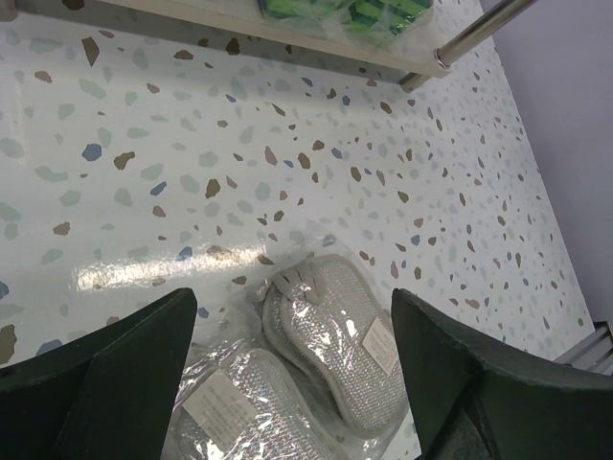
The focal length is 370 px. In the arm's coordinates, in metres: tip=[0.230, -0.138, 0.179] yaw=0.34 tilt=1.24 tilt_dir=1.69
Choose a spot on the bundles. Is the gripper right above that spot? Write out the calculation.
Bundles: at (336, 326)
Going straight down, the gripper lands at: (181, 327)
Offset right in the picture ~ 0.105 m
Offset up in the picture ~ 0.002 m
Picture right, in the arm's axes = (cos(yaw), sin(yaw)) = (cos(0.34), sin(0.34)) = (0.943, 0.333)
Picture up, in the arm's axes = (-sin(yaw), cos(yaw)) = (-0.333, 0.943)
Move = offset right * picture right + offset up * picture up = 0.105 * (0.943, 0.333) + 0.002 * (-0.333, 0.943) = (0.098, 0.037) m
Target = tip + move = (0.230, -0.138) + (0.098, 0.037) = (0.328, -0.101) m
Length of the move = sqrt(0.098**2 + 0.037**2) = 0.105 m
Lined up (within 0.02 m)? 0.105 >= 0.02, so no
